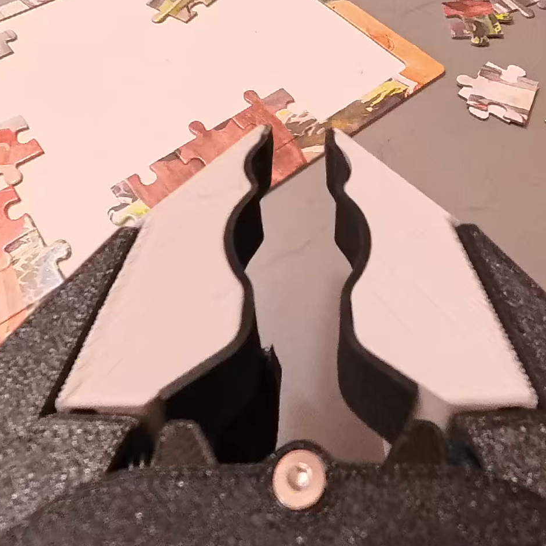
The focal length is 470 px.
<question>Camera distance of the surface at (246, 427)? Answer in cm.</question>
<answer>17.8 cm</answer>
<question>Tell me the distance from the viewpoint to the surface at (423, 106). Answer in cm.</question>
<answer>23.1 cm</answer>
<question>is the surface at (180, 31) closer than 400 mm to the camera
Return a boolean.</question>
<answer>true</answer>
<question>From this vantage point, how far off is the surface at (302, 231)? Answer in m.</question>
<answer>0.205 m</answer>
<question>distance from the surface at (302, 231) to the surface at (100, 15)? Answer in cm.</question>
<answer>19.6 cm</answer>
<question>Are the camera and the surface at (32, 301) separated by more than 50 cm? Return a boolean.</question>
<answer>false</answer>
